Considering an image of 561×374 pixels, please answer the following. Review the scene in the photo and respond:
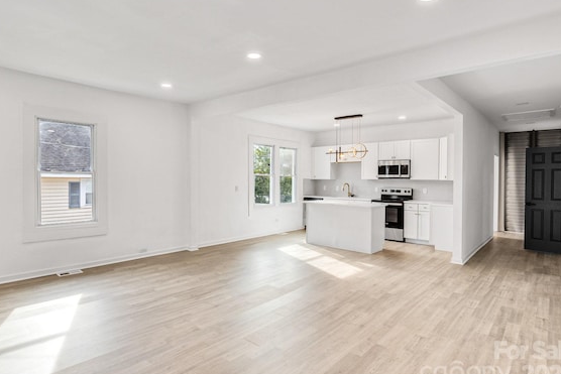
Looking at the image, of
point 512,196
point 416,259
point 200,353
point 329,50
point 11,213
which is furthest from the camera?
point 512,196

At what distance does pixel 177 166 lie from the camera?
619cm

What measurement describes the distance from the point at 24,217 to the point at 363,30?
4.68 m

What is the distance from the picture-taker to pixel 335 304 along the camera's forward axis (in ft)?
12.0

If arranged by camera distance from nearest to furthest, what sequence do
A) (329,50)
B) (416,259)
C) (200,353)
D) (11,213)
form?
(200,353), (329,50), (11,213), (416,259)

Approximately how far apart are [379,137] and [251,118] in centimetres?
319

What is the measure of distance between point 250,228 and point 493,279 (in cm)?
469

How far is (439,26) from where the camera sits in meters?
2.96

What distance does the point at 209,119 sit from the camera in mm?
6511

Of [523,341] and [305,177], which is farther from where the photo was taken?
[305,177]

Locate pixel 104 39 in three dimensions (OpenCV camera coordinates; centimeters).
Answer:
(-171, -143, 327)

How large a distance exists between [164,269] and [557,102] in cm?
682

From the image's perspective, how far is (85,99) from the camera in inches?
196

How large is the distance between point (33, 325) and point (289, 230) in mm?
6168

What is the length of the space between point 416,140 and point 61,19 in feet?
22.1

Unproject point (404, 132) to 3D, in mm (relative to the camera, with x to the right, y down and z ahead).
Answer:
(2891, -1276, 8018)

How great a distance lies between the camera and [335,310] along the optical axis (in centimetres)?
350

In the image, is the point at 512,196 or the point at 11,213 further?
the point at 512,196

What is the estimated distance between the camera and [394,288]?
423 centimetres

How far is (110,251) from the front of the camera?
533cm

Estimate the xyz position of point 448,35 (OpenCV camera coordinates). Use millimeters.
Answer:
(1540, -1389, 3142)

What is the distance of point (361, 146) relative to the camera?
8.44 m

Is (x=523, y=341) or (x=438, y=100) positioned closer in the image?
(x=523, y=341)
